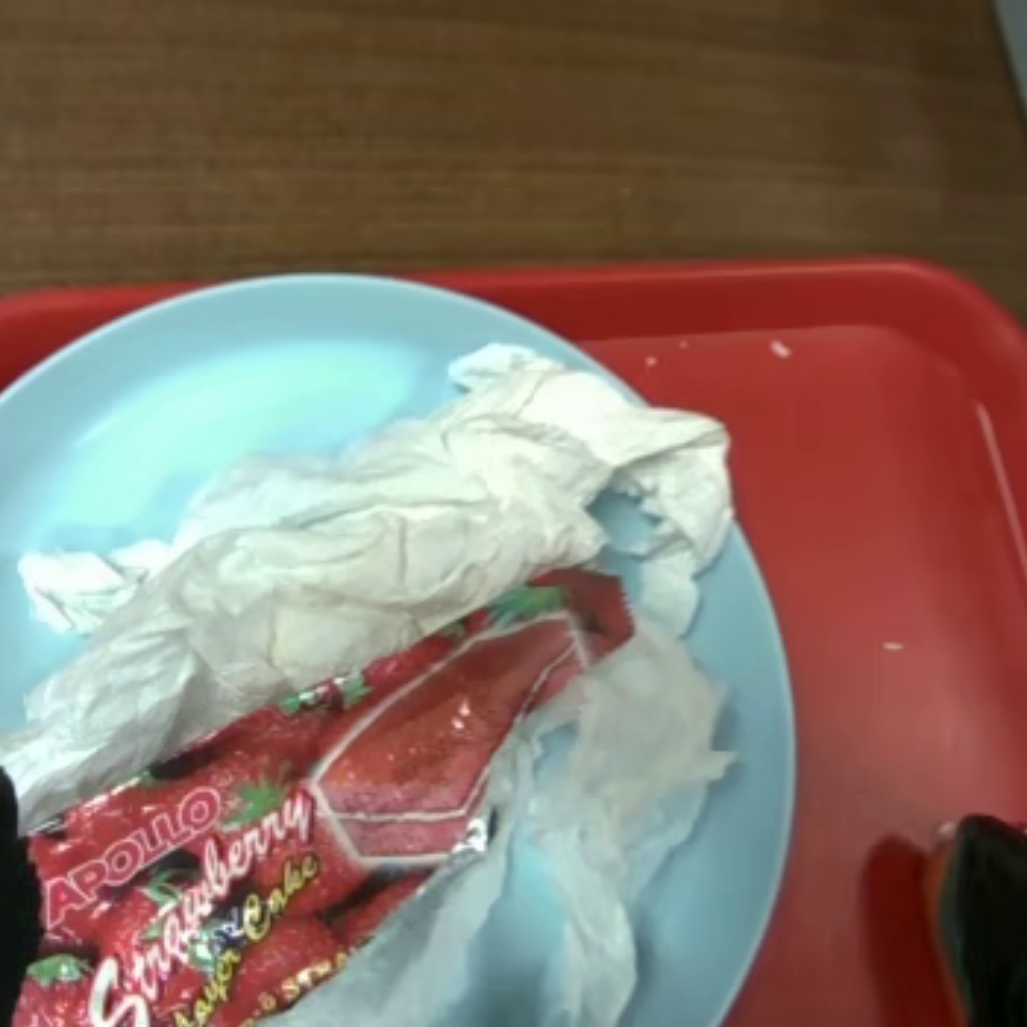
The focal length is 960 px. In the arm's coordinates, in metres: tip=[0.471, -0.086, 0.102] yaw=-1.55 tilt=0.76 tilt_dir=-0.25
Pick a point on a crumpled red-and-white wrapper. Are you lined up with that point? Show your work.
Crumpled red-and-white wrapper: at (344, 767)
Going straight down, the gripper lands at: (363, 836)
Gap right in the image ~ -0.005 m
Gap up in the image ~ 0.012 m
Image right, in the arm's axes = (cos(yaw), sin(yaw)) = (cos(-1.55), sin(-1.55)) = (0.021, -1.000)
Image up, in the arm's axes = (-sin(yaw), cos(yaw)) = (1.000, 0.021)
Move = gap right * image right + gap up * image up = -0.005 * (0.021, -1.000) + 0.012 * (1.000, 0.021) = (0.012, 0.005) m
Target = tip + move = (0.471, -0.086) + (0.012, 0.005) = (0.483, -0.081) m
Length of the move = sqrt(0.012**2 + 0.005**2) = 0.013 m
Lined up (within 0.02 m)? 0.013 < 0.02, so yes
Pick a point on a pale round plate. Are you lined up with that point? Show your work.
Pale round plate: at (139, 441)
Going straight down, the gripper lands at: (363, 836)
Gap right in the image ~ -0.047 m
Gap up in the image ~ 0.076 m
Image right, in the arm's axes = (cos(yaw), sin(yaw)) = (cos(-1.55), sin(-1.55)) = (0.021, -1.000)
Image up, in the arm's axes = (-sin(yaw), cos(yaw)) = (1.000, 0.021)
Move = gap right * image right + gap up * image up = -0.047 * (0.021, -1.000) + 0.076 * (1.000, 0.021) = (0.075, 0.049) m
Target = tip + move = (0.471, -0.086) + (0.075, 0.049) = (0.546, -0.037) m
Length of the move = sqrt(0.075**2 + 0.049**2) = 0.090 m
Lined up (within 0.02 m)? 0.090 >= 0.02, so no
